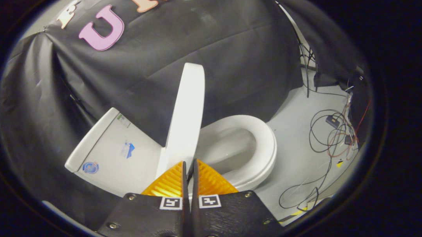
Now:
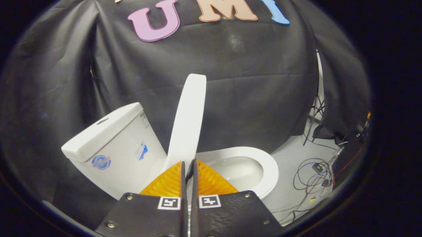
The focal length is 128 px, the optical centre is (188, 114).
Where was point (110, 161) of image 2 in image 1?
[97, 165]
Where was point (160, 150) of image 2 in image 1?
[151, 143]
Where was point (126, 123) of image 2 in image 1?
[103, 129]
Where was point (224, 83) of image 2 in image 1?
[190, 58]
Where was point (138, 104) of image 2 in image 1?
[112, 109]
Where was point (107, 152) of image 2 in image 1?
[93, 158]
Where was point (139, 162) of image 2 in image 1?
[128, 159]
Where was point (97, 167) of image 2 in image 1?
[88, 173]
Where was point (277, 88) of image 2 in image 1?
[250, 46]
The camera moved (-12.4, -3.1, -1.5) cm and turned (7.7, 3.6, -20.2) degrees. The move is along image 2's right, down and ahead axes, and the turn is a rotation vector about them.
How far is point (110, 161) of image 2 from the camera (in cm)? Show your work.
In image 1: (97, 165)
Lens distortion: too large to triangulate
Estimated depth: about 23.9 cm
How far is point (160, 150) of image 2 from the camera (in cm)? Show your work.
In image 1: (151, 143)
Lens distortion: too large to triangulate
Estimated depth: about 50.6 cm
